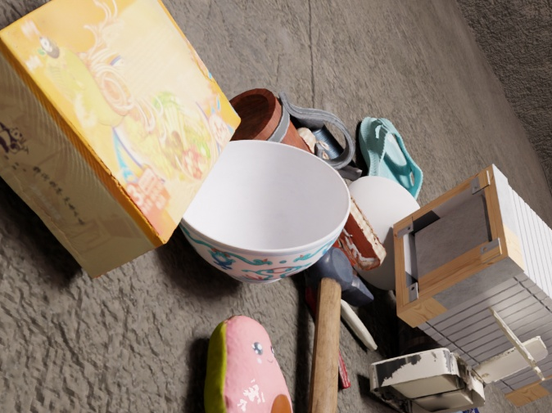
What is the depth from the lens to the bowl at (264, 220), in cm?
62.7
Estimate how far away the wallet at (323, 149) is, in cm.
89.6
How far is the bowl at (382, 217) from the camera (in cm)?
94.6
